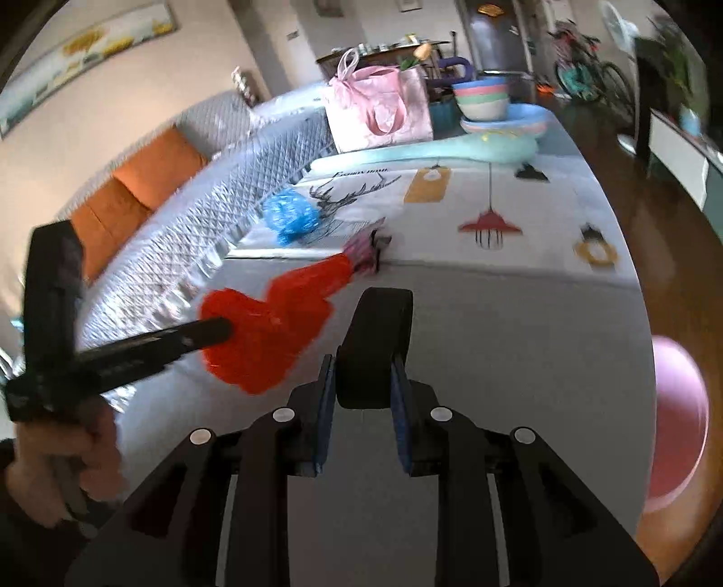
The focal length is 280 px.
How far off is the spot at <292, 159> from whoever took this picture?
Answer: around 47.9 in
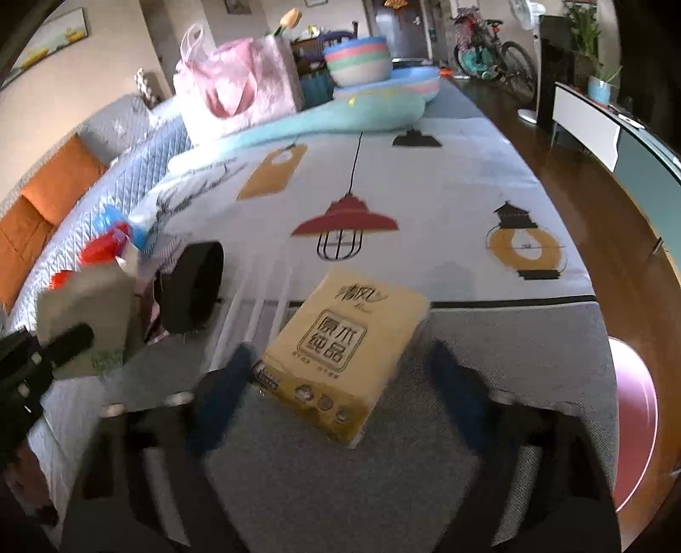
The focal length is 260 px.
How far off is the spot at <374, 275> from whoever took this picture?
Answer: around 6.0 in
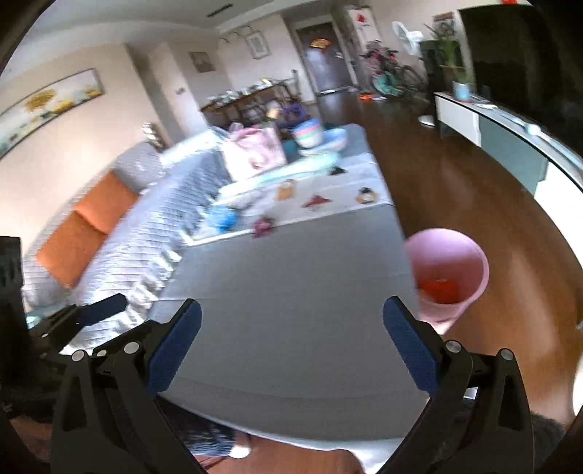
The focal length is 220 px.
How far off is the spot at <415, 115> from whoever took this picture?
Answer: around 78.2 in
